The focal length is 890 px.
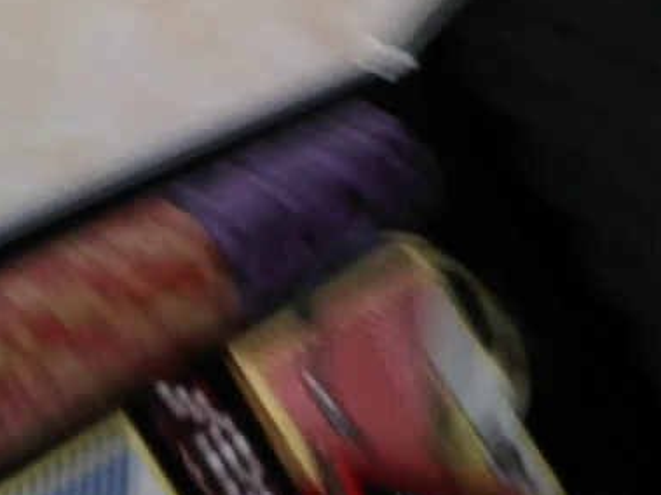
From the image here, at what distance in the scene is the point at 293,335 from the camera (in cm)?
22.7

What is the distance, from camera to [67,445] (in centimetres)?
19.6

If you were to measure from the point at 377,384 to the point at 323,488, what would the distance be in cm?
3.1

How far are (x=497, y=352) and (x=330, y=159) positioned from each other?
0.072 meters

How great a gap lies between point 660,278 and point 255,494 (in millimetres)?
120

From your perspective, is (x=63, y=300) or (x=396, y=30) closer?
(x=63, y=300)

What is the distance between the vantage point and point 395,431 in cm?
22.7

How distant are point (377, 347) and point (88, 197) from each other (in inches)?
3.30

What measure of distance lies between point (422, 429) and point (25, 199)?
0.405 ft

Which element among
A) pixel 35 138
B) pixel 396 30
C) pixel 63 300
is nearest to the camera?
pixel 63 300

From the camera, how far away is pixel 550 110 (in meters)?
0.236

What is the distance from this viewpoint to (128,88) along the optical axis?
10.13 inches

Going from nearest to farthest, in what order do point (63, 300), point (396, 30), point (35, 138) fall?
1. point (63, 300)
2. point (35, 138)
3. point (396, 30)

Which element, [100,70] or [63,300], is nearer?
[63,300]

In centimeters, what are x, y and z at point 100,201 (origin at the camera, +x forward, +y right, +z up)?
(21.1, -5.6, 1.1)

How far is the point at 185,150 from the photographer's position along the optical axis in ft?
0.734

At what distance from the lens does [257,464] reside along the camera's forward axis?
21.8cm

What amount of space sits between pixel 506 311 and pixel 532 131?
0.051 metres

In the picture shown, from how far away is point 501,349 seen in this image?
9.70 inches

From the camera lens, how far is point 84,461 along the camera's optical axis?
196mm

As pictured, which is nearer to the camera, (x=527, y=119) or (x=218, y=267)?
(x=218, y=267)

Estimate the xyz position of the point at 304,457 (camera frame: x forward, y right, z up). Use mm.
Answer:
(220, -6, -53)

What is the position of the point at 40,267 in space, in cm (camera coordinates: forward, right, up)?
(19.2, -6.4, -0.4)
